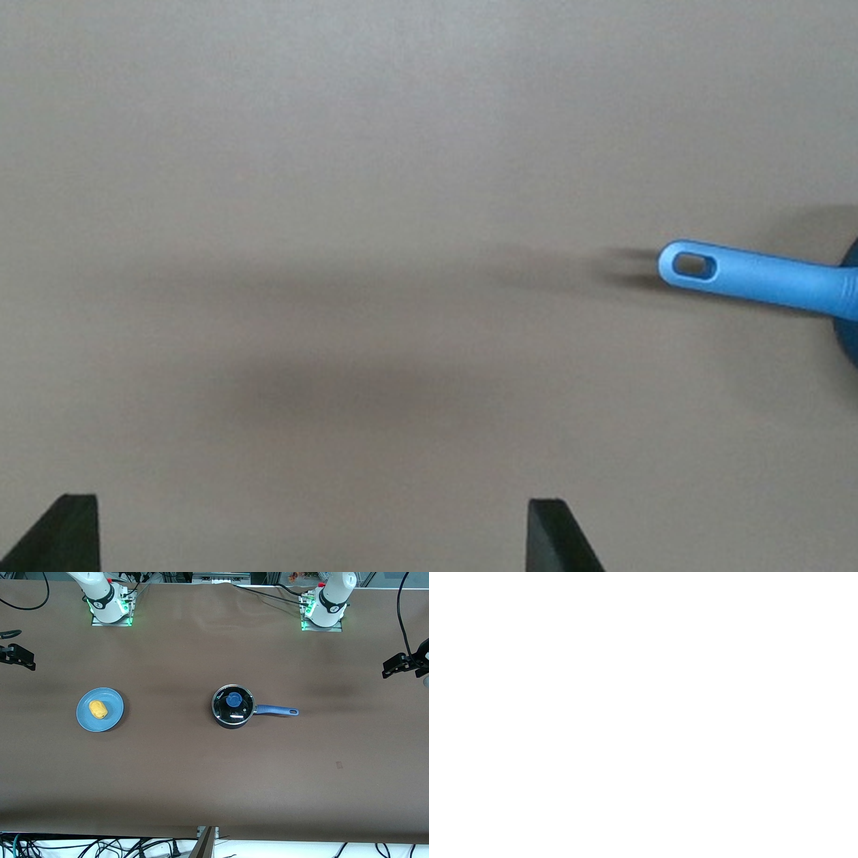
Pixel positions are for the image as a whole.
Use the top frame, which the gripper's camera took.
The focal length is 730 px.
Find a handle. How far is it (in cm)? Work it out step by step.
Pixel: (768, 279)
Edges: (774, 305), (781, 258)
Apparent size = √((781 - 774)² + (305 - 258)²) = 48 px
Real size ≈ 3.0 cm
Depth = focal length × real size / apparent size = 730 × 3.0 / 48 = 45.6 cm
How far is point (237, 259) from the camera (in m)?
0.55
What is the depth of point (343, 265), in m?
0.55
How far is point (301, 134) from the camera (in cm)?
53.7
